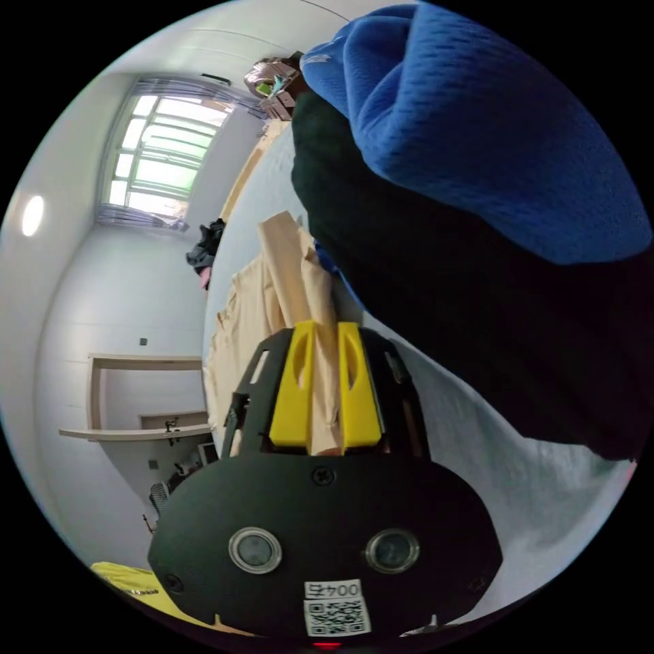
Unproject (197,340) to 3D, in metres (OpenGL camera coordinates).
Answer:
(-2.130, -0.141, -2.696)

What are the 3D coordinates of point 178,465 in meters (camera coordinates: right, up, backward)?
(-1.786, -1.616, -1.511)

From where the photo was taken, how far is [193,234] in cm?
320.7

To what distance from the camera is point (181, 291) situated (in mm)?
2769

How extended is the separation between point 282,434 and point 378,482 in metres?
0.038

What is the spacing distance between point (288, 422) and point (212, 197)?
4.387 metres

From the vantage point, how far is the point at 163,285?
2550 mm

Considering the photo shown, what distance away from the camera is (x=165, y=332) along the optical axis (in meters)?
2.357

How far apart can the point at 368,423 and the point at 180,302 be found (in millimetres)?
3699

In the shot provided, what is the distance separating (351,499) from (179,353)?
331.9cm

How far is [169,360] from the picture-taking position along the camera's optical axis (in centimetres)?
229.4

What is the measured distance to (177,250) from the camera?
2948mm

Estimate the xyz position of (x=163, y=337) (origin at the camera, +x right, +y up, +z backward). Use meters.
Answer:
(-2.548, -0.091, -2.302)

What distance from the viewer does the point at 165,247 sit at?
9.070 ft

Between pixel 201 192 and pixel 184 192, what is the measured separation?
1.285ft

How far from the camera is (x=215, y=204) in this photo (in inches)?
113.83

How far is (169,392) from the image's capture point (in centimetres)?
228.0
